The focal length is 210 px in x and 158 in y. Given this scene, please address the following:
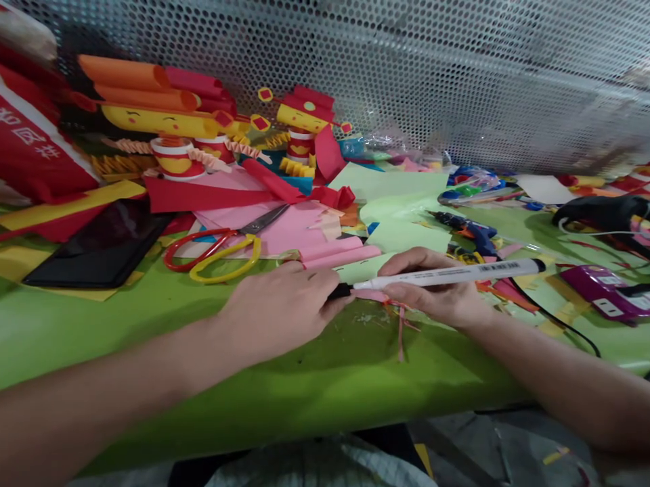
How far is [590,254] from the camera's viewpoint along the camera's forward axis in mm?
402

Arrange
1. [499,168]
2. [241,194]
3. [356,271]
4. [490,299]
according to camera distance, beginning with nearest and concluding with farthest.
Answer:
[356,271] → [490,299] → [241,194] → [499,168]

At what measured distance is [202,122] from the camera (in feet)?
0.942

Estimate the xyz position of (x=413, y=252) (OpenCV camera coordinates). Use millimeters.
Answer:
(71, 9, 169)

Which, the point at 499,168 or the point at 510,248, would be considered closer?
the point at 510,248

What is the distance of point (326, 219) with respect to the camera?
346mm

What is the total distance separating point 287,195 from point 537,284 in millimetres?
421

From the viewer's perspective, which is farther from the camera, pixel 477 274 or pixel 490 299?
pixel 490 299

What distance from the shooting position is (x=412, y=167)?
0.479 metres

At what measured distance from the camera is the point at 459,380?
189mm

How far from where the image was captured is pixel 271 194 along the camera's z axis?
356 mm

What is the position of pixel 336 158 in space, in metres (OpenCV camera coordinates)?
(0.027, -0.248, 0.475)

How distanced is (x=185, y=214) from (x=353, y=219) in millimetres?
254

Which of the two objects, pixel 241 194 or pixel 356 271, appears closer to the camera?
pixel 356 271

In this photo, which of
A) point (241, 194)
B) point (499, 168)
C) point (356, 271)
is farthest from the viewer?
point (499, 168)

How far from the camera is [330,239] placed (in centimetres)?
30.6

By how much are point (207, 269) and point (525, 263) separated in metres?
0.295

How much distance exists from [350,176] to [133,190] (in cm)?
36.5

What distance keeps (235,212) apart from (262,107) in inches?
12.58

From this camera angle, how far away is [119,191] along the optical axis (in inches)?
12.35

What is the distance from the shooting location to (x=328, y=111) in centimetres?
42.3

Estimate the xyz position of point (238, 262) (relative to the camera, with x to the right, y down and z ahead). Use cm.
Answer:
(-10.7, 3.1, 26.3)

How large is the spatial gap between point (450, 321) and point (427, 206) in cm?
34.2
